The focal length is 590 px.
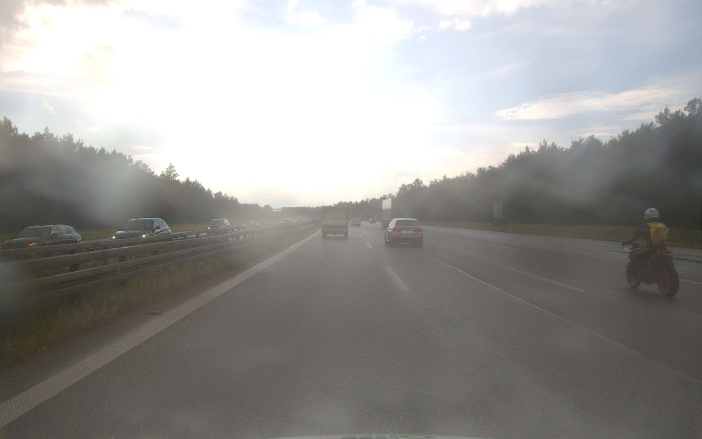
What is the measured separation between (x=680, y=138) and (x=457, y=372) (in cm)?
5873

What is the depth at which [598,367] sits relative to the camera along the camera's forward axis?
6.01m

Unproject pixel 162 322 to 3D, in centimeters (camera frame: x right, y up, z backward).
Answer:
(-273, -142, -831)

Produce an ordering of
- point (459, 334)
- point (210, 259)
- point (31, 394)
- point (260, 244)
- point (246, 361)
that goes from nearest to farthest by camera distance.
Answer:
1. point (31, 394)
2. point (246, 361)
3. point (459, 334)
4. point (210, 259)
5. point (260, 244)

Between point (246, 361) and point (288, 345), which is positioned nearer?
point (246, 361)

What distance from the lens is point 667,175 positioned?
54758 millimetres

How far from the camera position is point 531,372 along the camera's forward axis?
230 inches

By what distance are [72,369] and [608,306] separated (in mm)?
8705

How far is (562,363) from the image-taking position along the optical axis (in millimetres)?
6226

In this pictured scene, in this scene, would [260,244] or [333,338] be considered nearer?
[333,338]

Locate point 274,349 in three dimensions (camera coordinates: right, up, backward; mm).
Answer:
(-947, -1463, -6771)

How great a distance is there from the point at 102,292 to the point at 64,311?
2475 millimetres

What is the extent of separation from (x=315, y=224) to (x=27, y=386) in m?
37.5

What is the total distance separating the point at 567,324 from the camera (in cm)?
849

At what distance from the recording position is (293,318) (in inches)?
345

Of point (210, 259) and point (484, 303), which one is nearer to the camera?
point (484, 303)

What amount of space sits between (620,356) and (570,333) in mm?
1394

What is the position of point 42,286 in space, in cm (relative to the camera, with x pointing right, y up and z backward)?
(-427, -92, -804)

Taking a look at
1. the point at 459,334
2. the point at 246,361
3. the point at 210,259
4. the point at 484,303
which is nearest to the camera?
the point at 246,361

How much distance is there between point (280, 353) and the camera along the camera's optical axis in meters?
6.46

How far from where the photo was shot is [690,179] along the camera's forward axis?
156ft

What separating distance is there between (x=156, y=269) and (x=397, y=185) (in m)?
64.8

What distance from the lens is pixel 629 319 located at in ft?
29.0
